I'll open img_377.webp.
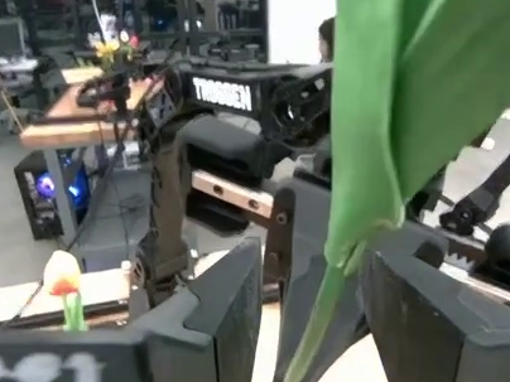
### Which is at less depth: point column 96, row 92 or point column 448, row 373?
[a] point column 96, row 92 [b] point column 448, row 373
[b] point column 448, row 373

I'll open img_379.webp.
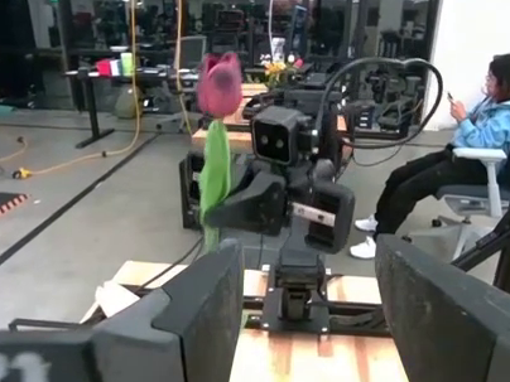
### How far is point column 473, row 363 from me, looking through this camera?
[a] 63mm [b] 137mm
[a] 63mm

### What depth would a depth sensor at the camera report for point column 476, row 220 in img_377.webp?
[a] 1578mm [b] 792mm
[b] 792mm

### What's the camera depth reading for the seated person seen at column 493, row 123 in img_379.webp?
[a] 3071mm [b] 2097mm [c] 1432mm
[b] 2097mm

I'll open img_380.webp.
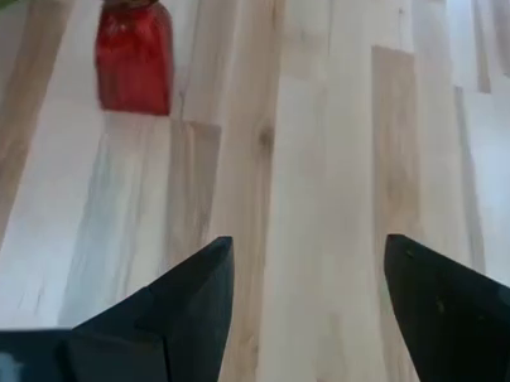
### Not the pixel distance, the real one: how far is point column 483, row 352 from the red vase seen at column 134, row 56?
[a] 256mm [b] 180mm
[a] 256mm

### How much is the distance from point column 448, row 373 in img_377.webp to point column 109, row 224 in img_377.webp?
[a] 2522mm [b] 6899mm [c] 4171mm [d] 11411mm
[a] 2522mm

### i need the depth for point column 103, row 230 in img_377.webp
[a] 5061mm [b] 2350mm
[b] 2350mm

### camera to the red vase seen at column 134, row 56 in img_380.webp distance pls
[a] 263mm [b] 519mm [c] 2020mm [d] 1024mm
[a] 263mm

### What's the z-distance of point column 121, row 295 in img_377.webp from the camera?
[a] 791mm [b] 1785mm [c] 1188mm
[a] 791mm

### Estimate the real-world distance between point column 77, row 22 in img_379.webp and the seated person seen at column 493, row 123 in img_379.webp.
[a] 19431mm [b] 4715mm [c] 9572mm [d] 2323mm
[b] 4715mm

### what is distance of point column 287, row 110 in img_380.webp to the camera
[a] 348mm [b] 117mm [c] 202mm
[a] 348mm

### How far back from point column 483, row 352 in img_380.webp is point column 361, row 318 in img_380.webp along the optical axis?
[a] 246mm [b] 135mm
[a] 246mm

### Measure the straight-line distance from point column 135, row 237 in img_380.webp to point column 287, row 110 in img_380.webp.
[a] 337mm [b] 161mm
[b] 161mm

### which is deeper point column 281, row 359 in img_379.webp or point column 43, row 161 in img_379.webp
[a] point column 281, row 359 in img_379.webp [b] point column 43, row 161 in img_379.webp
[b] point column 43, row 161 in img_379.webp

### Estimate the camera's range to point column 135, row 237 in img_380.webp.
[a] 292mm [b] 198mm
[a] 292mm

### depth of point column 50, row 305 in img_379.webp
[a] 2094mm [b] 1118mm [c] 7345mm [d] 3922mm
[a] 2094mm

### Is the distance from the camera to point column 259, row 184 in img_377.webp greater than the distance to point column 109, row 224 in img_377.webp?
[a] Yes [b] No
[b] No

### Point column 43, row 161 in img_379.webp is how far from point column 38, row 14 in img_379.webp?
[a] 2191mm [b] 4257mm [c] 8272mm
[a] 2191mm

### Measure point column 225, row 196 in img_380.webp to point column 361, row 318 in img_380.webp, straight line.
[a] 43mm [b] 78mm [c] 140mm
[c] 140mm

